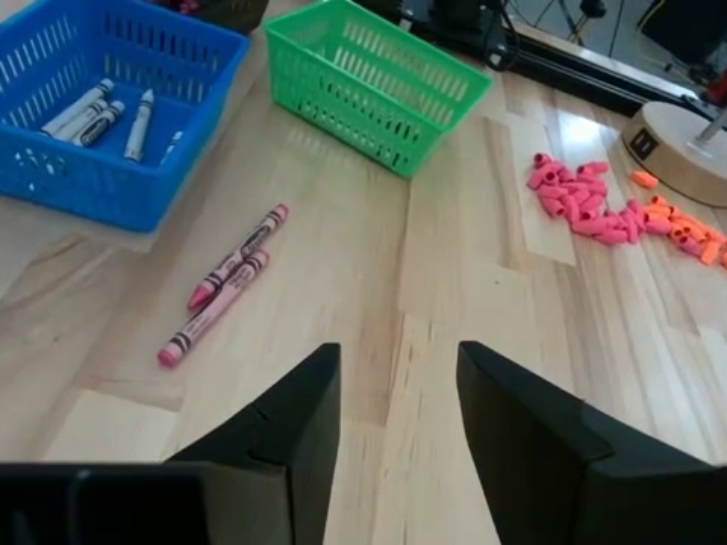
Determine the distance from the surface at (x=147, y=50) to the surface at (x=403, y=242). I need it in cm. 21.3
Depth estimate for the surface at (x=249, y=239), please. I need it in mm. 275
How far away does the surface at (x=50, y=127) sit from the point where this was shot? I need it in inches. 11.0
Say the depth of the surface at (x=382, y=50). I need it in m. 0.414
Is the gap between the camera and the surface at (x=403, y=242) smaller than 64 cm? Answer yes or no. yes
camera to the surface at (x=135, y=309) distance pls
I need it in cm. 23.5
